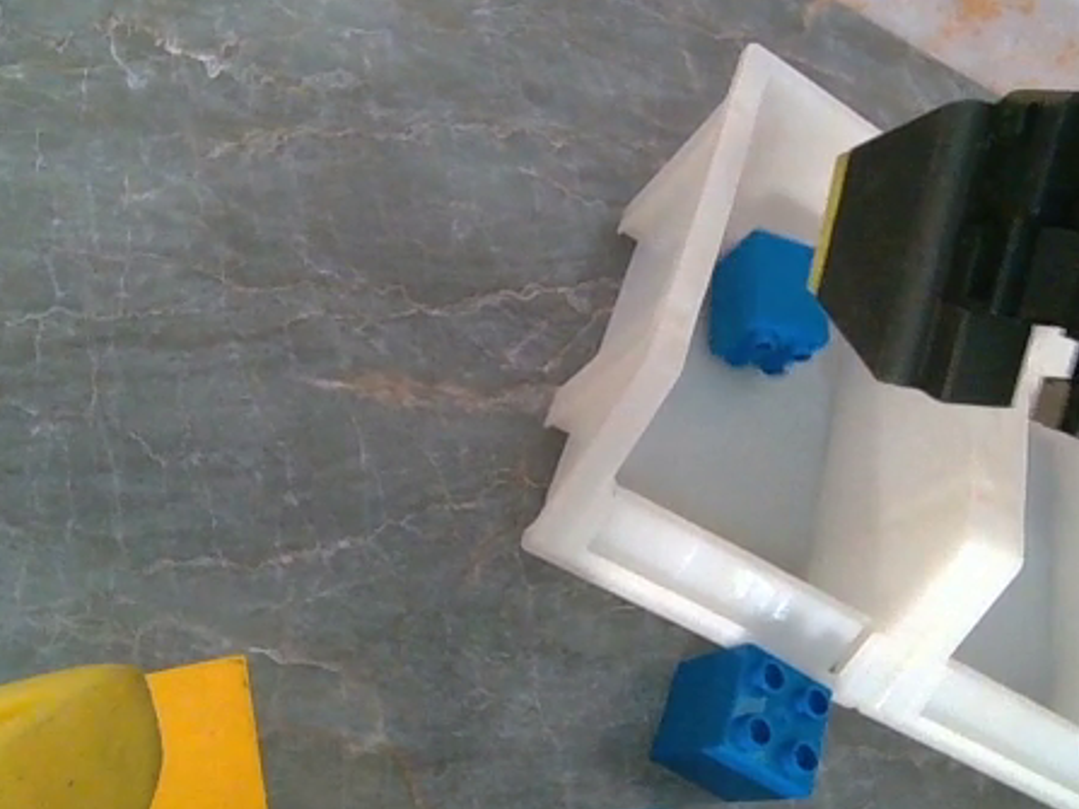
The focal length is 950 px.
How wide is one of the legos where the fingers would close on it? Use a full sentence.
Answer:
The real-world width of one of the legos is close to 4.8 cm.
